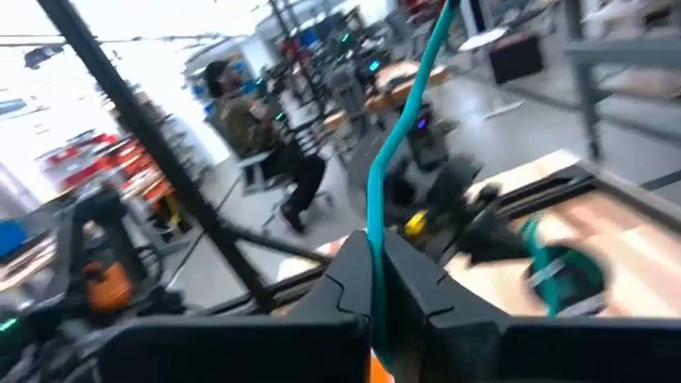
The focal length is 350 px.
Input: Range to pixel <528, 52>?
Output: I'd say 367.0 cm.
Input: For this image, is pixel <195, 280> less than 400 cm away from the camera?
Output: Yes
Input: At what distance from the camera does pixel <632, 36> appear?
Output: Around 147.0 cm.
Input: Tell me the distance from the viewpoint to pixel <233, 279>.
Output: Approximately 264.1 cm.
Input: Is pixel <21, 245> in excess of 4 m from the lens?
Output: No
